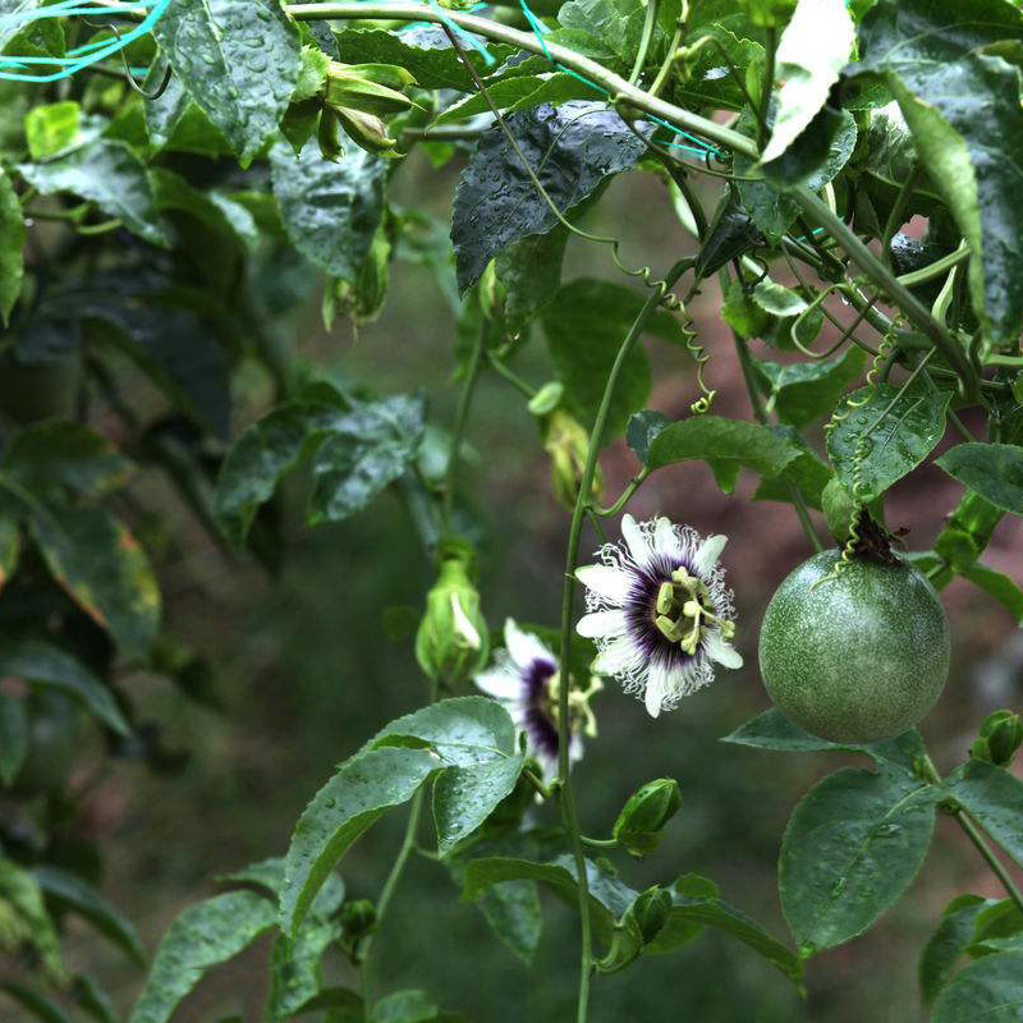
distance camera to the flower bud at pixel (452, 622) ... 91.0 cm
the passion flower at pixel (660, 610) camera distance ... 75.7 cm
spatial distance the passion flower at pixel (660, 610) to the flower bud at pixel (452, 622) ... 17.5 cm
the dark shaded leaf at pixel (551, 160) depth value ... 74.3 cm
